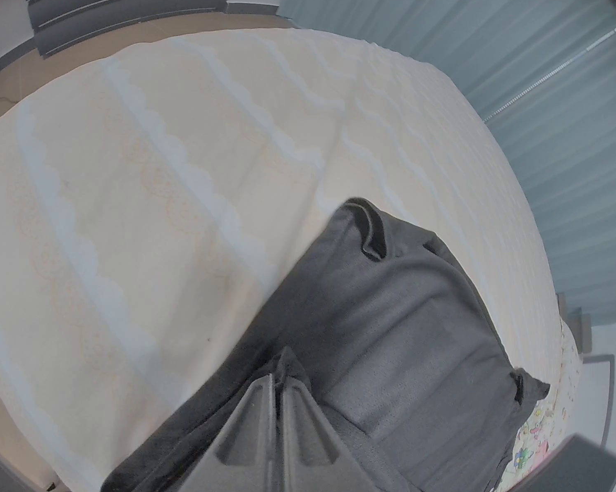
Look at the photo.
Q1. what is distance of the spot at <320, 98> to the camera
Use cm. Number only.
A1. 20.2

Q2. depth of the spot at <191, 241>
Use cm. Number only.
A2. 10.4

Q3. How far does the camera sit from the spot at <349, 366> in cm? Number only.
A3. 11.3

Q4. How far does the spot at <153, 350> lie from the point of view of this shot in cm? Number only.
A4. 7.8

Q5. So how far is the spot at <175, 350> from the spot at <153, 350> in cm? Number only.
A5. 1.1

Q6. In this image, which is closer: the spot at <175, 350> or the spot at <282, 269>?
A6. spot at <175, 350>

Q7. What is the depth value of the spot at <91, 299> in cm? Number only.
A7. 7.0

